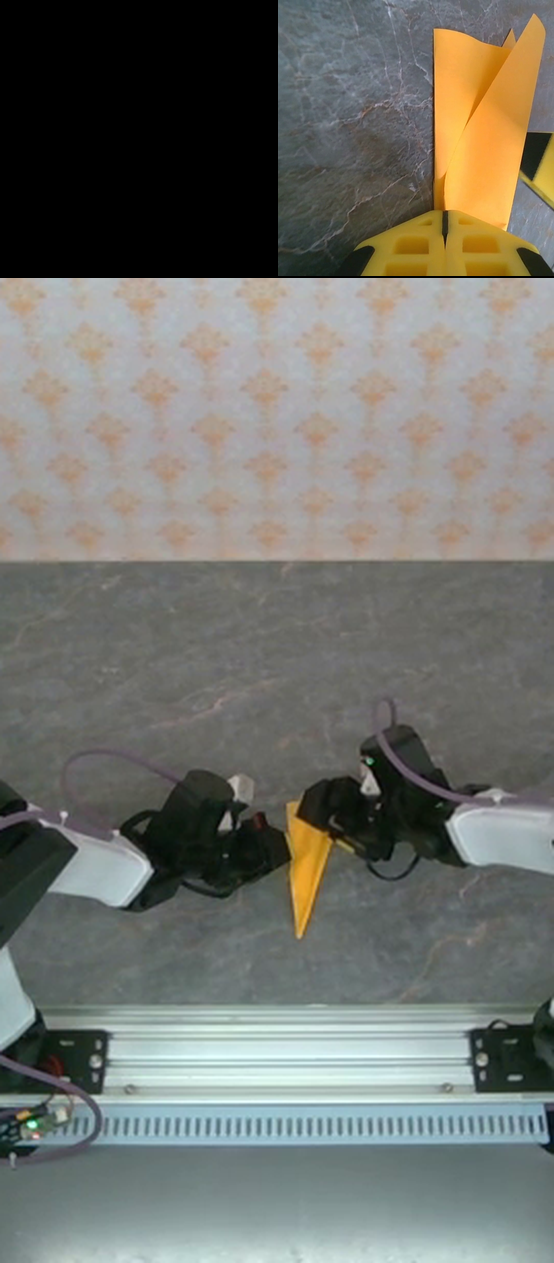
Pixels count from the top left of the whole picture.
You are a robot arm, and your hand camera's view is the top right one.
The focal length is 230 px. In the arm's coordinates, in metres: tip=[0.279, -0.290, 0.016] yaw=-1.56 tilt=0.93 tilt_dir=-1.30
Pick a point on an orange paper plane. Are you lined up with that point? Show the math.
Orange paper plane: at (485, 132)
Where the gripper would land if lowered vertically: (434, 217)
Gap right in the image ≈ 0.030 m
Gap up in the image ≈ 0.033 m
Image right, in the arm's axes = (cos(yaw), sin(yaw)) = (cos(-1.56), sin(-1.56)) = (0.011, -1.000)
Image up, in the arm's axes = (-sin(yaw), cos(yaw)) = (1.000, 0.011)
Move = gap right · image right + gap up · image up = 0.030 · (0.011, -1.000) + 0.033 · (1.000, 0.011) = (0.033, -0.030) m
Target = tip + move = (0.279, -0.290) + (0.033, -0.030) = (0.312, -0.320) m
Length of the move = √(0.033² + (-0.030)²) = 0.045 m
Lined up (within 0.02 m)? 0.045 ≥ 0.02, so no
